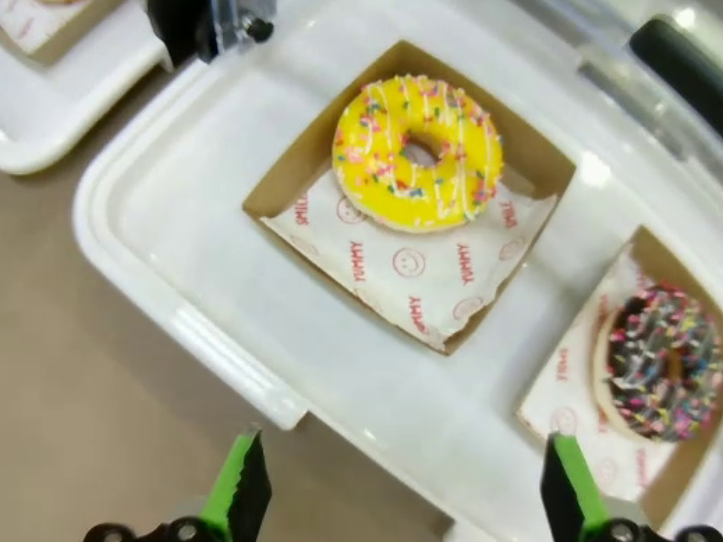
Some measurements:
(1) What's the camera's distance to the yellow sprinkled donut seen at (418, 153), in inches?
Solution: 11.2 in.
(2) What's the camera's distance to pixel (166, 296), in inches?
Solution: 9.7 in.
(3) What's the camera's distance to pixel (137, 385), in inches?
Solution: 10.1 in.
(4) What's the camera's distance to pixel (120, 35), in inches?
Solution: 11.2 in.
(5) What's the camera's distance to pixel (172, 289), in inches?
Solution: 9.8 in.
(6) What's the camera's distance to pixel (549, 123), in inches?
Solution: 12.1 in.
